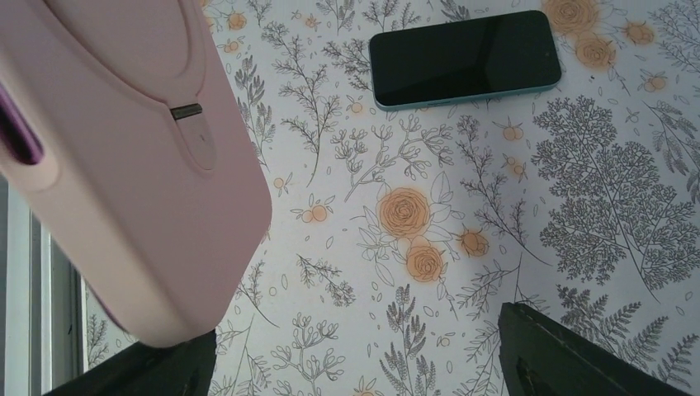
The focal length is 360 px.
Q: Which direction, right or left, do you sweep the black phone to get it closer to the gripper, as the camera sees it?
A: left
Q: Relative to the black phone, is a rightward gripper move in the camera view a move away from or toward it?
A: toward
